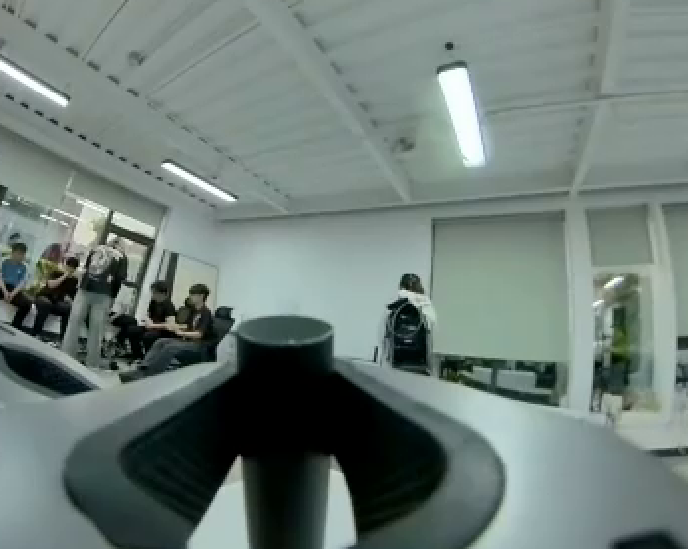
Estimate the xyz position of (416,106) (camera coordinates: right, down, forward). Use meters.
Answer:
(0.654, -1.375, 2.283)

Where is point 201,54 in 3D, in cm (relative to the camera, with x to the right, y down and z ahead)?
(-106.5, -168.0, 175.8)

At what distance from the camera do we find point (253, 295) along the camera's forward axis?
15.337ft

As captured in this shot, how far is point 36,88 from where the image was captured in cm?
150.4

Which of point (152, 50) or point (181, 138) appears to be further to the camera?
point (181, 138)

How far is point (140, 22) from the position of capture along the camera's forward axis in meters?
1.383

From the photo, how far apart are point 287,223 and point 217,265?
160.2 centimetres

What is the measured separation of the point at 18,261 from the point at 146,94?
2812 millimetres

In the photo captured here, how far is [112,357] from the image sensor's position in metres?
3.299

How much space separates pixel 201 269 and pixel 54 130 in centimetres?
320.4

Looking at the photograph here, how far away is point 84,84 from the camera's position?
1.840 metres

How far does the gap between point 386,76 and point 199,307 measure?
3317 mm

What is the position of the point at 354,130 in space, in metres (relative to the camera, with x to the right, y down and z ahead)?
(0.122, -1.210, 2.378)

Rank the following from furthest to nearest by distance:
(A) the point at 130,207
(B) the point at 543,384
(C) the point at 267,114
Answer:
(A) the point at 130,207
(B) the point at 543,384
(C) the point at 267,114

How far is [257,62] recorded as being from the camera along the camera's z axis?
73.48 inches

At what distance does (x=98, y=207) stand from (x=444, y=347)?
526.4 centimetres

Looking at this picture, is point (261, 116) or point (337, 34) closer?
point (337, 34)

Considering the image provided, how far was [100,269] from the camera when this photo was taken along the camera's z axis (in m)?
2.584

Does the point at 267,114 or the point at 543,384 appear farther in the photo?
the point at 543,384

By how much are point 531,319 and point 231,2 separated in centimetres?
399.0

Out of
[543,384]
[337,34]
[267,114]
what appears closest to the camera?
[337,34]

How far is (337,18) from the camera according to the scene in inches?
58.55

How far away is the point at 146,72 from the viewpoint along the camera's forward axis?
1.895 meters
